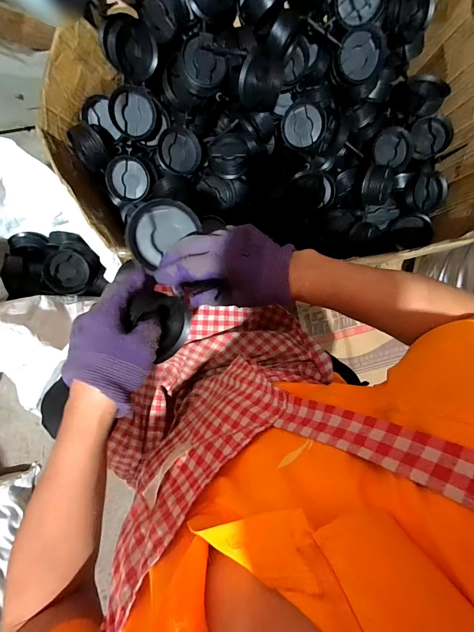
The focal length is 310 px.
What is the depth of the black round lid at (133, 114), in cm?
53.3
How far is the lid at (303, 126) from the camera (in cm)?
55.2
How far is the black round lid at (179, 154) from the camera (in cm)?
55.9
